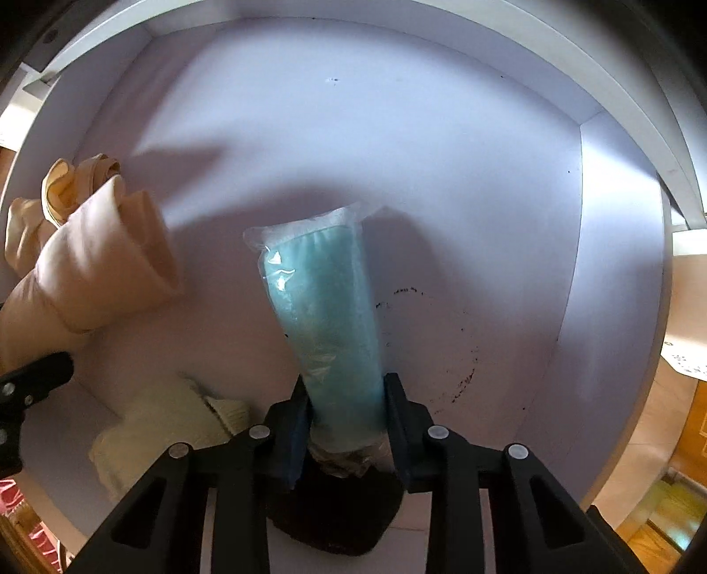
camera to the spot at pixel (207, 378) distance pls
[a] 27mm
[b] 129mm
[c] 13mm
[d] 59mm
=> [b]
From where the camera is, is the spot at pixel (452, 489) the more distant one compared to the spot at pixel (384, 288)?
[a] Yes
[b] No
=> [b]
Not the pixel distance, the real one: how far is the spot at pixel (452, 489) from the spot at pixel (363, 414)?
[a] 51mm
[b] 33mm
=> [a]
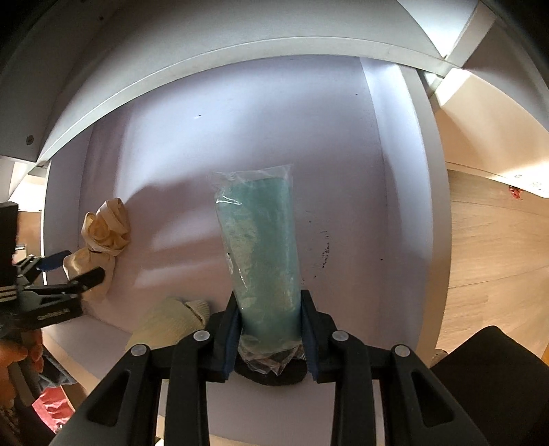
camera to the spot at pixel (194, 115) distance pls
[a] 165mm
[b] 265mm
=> [a]
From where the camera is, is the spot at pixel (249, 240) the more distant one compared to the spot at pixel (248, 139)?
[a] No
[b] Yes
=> [a]
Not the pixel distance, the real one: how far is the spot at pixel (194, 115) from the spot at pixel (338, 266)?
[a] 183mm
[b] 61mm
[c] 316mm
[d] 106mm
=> [a]
